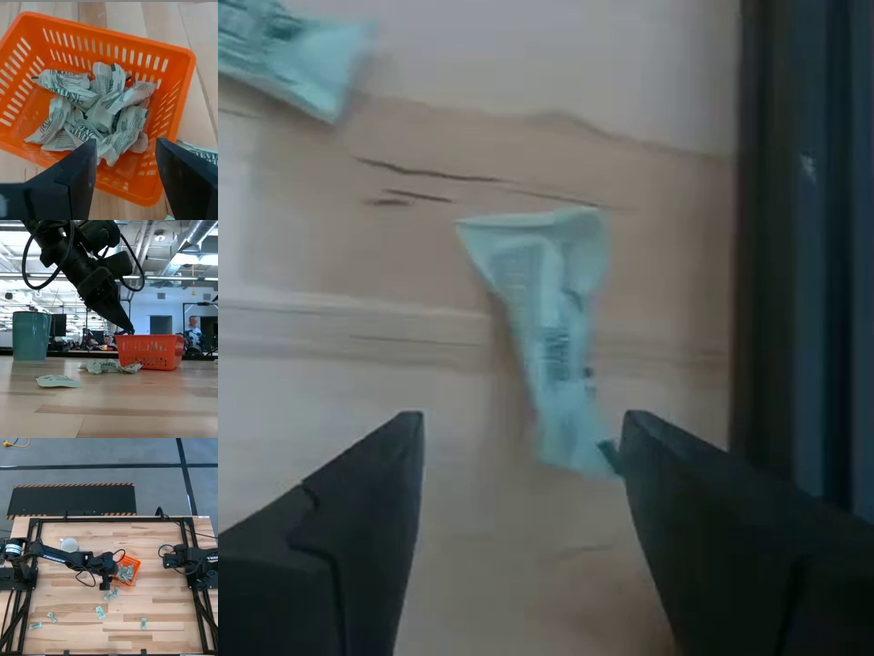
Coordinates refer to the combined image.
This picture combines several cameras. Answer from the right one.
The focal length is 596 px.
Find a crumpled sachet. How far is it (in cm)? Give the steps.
Pixel: (548, 332)
Edge pixels: (529, 214), (554, 465)
Apparent size = sqrt((554 - 529)^2 + (465 - 214)^2) = 252 px
Physical size ≈ 5.0 cm
Distance = focal length * physical size / apparent size = 596 * 5.0 / 252 = 11.8 cm
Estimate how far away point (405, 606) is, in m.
0.12
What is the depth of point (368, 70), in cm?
12.7
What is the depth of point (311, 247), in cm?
12.1
